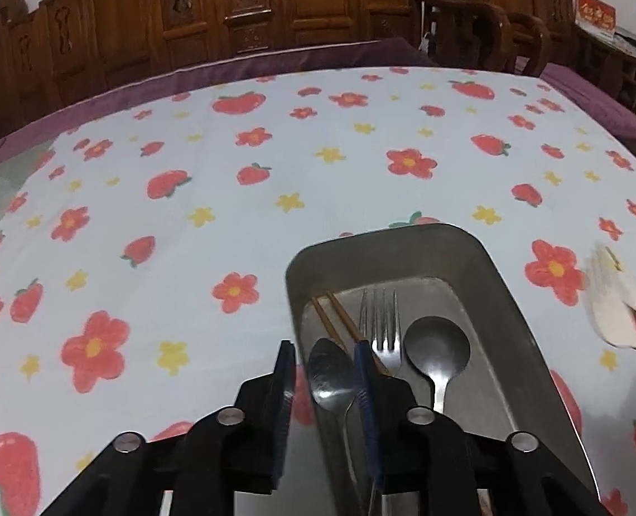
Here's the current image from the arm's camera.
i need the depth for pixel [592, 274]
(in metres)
0.24 metres.
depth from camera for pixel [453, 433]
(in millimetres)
69 millimetres.
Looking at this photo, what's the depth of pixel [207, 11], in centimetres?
90 centimetres.
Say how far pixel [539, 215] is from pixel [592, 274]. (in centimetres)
8 centimetres.
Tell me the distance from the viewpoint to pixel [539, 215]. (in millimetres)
288 millimetres.
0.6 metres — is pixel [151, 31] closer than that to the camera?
No.
